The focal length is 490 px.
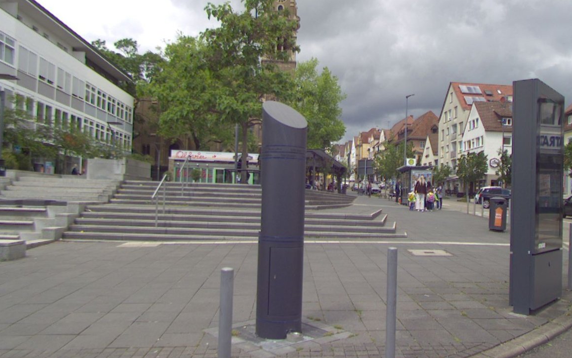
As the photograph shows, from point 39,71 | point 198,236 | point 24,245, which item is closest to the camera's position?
point 24,245

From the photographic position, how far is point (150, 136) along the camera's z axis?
77570mm

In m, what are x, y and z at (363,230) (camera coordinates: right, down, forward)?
(2.12, 1.34, 13.19)

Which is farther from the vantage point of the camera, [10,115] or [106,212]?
[10,115]

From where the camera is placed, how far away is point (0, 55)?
115 feet

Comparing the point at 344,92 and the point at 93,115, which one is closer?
the point at 93,115

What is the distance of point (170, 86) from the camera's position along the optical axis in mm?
19406

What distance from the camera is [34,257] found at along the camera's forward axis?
9.74 metres

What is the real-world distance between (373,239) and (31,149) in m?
24.4

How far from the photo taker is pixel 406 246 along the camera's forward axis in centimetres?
1118

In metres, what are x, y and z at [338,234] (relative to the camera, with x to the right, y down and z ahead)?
(1.39, 1.39, 12.86)

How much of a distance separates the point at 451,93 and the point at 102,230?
74.2 m

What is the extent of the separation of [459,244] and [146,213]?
8359mm

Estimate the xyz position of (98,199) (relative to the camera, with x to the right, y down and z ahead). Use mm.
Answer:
(-5748, 627, 15618)

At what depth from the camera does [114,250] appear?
34.9 feet

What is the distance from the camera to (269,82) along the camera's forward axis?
20333mm

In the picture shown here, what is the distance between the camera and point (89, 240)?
40.4 ft

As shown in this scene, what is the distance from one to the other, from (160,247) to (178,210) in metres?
2.81

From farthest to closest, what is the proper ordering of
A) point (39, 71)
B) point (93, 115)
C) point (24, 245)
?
1. point (93, 115)
2. point (39, 71)
3. point (24, 245)

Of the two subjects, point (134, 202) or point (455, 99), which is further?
point (455, 99)

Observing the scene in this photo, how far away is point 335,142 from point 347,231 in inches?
2172

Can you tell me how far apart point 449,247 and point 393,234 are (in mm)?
2130

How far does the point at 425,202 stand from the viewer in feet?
83.5
